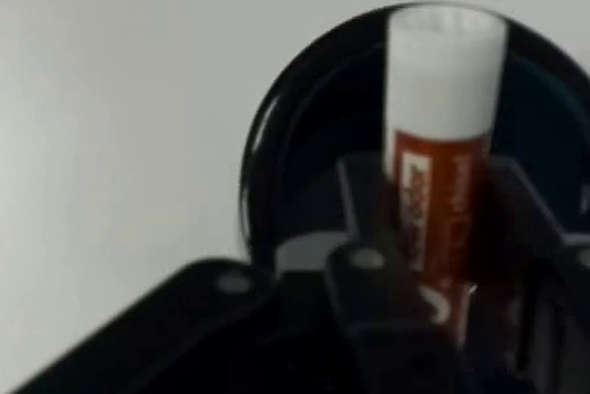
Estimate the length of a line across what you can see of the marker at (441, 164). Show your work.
True size ≈ 4.9 cm
Edge pixels: (437, 293), (448, 3)
Size in the image = √((448 − 437)² + (293 − 3)²) = 290 px
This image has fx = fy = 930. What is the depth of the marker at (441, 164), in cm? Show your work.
Distance = focal length × true size ÷ size in the image = 930 × 4.9 ÷ 290 = 15.7 cm
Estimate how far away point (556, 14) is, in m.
0.343
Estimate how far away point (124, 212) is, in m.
0.319
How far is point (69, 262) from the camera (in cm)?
31.4
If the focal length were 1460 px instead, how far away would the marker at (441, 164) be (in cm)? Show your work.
Distance = focal length × true size ÷ size in the image = 1460 × 4.9 ÷ 290 = 24.7 cm
